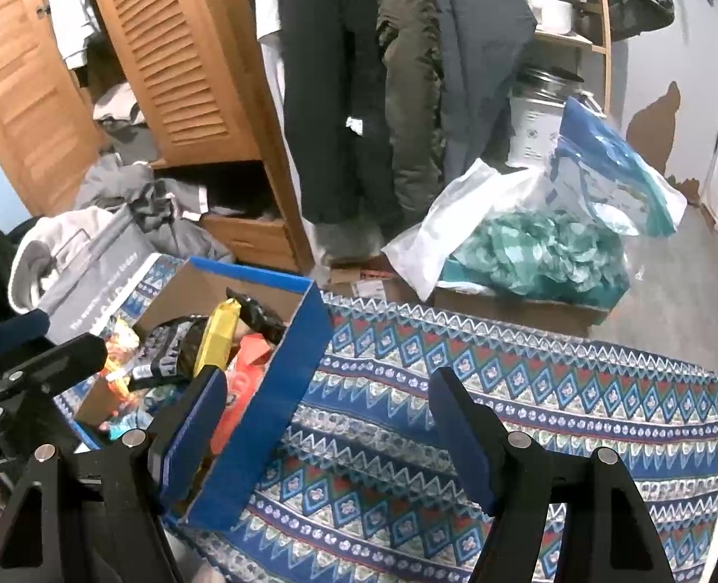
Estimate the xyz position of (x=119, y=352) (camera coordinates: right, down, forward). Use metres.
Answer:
(-0.282, 0.075, 0.319)

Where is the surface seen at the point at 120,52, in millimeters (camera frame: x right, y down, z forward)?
(-627, -656, 553)

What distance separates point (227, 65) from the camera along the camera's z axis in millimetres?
553

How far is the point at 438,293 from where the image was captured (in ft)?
1.85

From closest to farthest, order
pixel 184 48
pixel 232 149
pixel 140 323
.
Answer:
pixel 140 323 < pixel 184 48 < pixel 232 149

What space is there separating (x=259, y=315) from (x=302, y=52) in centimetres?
45.1

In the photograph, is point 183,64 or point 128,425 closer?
point 128,425

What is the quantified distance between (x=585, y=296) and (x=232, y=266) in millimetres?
560

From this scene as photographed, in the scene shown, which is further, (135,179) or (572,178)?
(135,179)

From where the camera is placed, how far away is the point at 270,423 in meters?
0.34

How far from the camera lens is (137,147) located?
2.983 feet

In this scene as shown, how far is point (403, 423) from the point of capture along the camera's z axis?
14.26 inches

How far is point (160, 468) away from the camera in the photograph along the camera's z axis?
0.202 ft

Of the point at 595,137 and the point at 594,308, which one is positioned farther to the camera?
the point at 594,308

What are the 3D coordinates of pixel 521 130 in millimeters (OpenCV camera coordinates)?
(350, -333, 585)

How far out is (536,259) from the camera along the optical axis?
444 mm

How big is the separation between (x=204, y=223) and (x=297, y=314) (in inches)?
33.24

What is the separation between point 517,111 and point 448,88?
0.23 meters

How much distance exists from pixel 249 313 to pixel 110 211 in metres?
0.54

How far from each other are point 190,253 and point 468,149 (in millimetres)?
847

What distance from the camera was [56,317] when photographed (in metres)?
0.47

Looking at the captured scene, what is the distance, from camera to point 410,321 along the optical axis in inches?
17.19

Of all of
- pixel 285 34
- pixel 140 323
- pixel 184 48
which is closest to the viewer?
pixel 140 323
